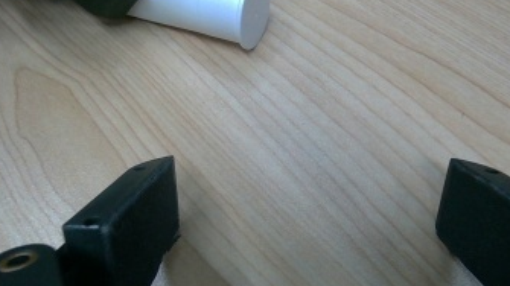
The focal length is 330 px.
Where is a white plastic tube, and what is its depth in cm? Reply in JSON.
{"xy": [218, 8], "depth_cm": 11.8}
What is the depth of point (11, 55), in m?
0.135
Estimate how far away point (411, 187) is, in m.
0.106
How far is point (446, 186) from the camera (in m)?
0.085
